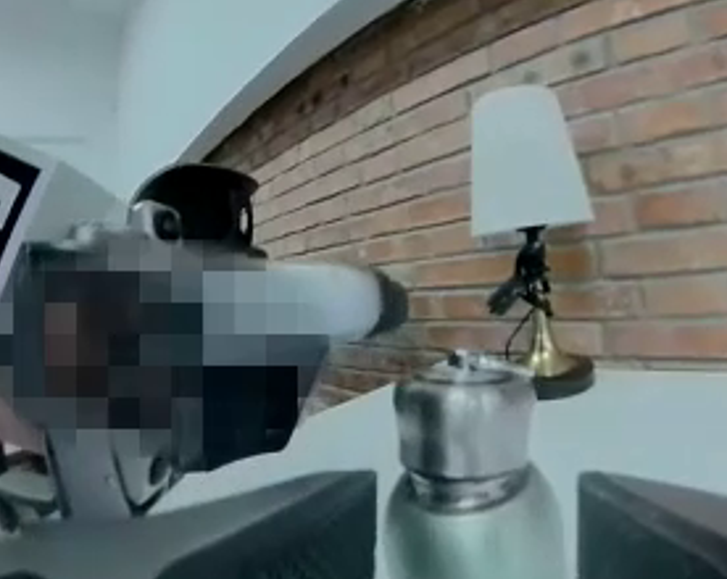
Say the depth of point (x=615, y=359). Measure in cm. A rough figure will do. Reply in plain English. The estimated depth of point (x=615, y=359) from the camera is 48 cm.
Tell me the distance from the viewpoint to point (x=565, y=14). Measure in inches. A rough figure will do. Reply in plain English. Relative to the camera, point (x=565, y=14) sits at a depth of 18 in.
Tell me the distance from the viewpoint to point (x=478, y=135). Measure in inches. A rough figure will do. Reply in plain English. Relative to the camera, point (x=478, y=135) sits at a depth of 18 in.
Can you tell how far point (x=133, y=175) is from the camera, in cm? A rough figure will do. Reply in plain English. Along the camera's viewing axis, point (x=133, y=175) is 215 cm out.
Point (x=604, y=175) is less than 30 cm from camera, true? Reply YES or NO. NO.
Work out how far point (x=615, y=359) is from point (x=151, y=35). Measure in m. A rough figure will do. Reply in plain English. Straight-line distance, point (x=615, y=359) to point (x=151, y=35): 2.37 m.
